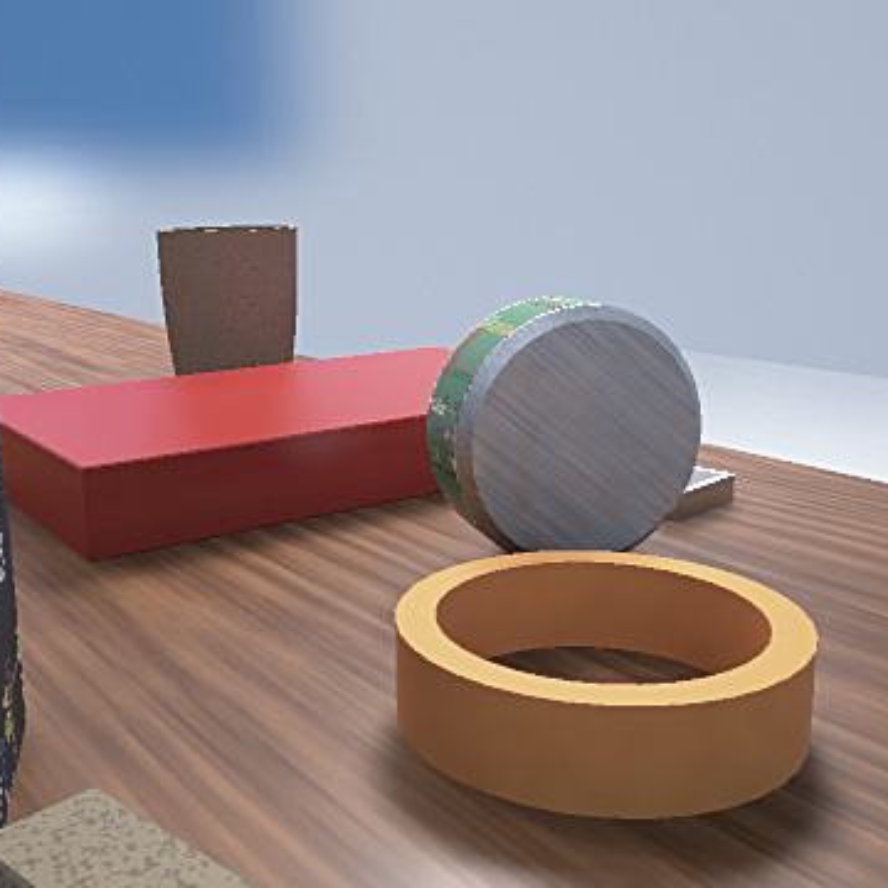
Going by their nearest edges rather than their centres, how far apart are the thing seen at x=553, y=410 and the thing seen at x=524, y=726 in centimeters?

Roughly 4 cm.

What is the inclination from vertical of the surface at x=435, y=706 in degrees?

Roughly 0 degrees.

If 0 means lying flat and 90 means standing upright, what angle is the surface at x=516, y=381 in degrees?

Roughly 90 degrees.

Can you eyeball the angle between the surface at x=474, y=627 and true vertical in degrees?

Roughly 0 degrees.

